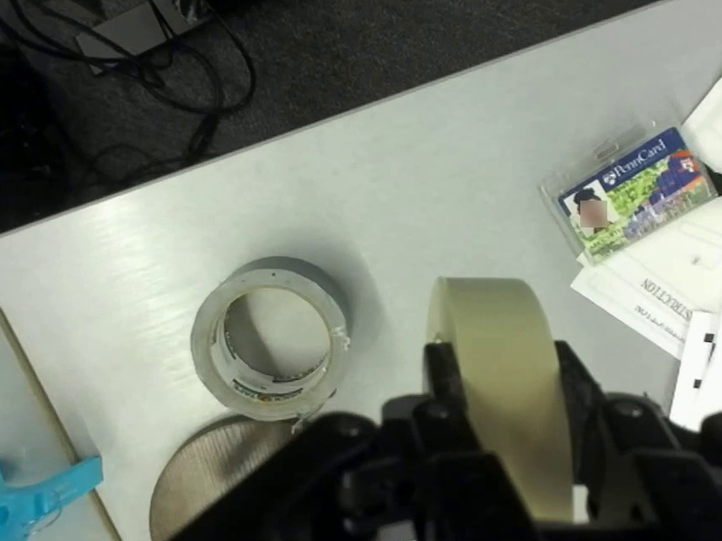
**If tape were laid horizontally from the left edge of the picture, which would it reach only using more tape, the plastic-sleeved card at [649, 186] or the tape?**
The plastic-sleeved card

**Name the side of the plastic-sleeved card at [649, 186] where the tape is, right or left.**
Left

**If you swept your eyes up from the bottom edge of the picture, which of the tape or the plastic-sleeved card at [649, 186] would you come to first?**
The tape

